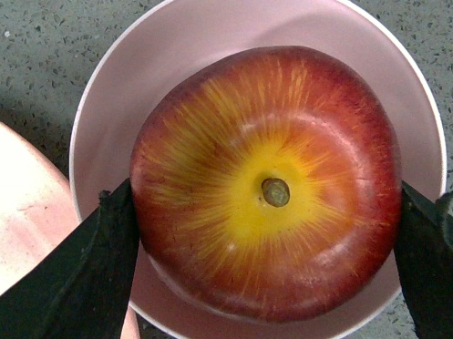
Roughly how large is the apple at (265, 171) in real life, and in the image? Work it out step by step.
Actual size ≈ 6.5 cm
Opposite edges: (244, 51), (292, 320)
Size in the image = √((292 − 244)² + (320 − 51)²) = 273 px
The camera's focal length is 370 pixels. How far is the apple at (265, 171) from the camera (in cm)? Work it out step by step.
Depth = focal length × actual size / size in the image = 370 × 6.5 / 273 = 8.8 cm
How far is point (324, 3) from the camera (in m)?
0.119
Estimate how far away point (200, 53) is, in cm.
14.2
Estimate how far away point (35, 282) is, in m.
0.064
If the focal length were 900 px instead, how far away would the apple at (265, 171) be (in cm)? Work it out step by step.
Depth = focal length × actual size / size in the image = 900 × 6.5 / 273 = 21.4 cm
